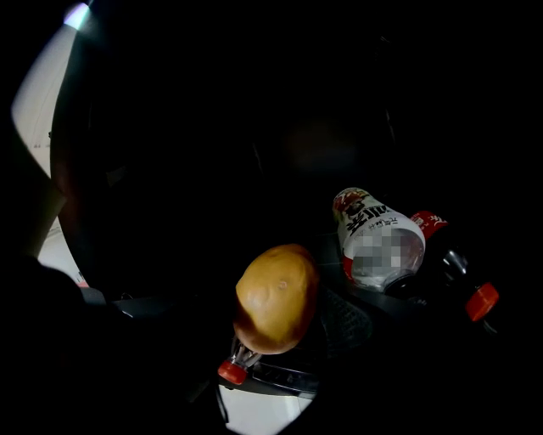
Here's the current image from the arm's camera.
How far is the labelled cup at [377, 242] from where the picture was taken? Approximately 0.09 m.
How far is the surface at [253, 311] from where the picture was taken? Approximately 0.07 m.
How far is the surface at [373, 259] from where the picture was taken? Approximately 0.09 m.
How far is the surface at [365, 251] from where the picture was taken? Approximately 0.10 m.
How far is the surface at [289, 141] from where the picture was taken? Approximately 0.24 m.
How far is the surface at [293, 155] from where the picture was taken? Approximately 0.25 m.
